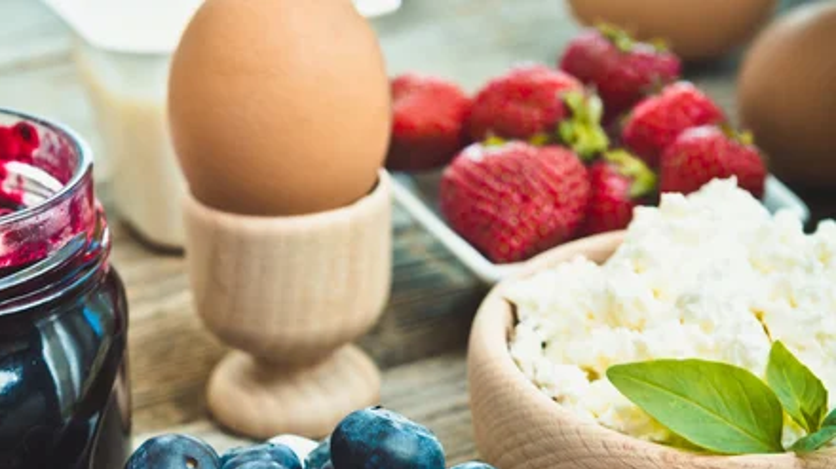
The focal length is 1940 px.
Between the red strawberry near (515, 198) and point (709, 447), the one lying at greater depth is the red strawberry near (515, 198).
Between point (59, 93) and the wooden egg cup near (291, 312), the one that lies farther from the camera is point (59, 93).
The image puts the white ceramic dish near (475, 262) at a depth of 43.8 centimeters.
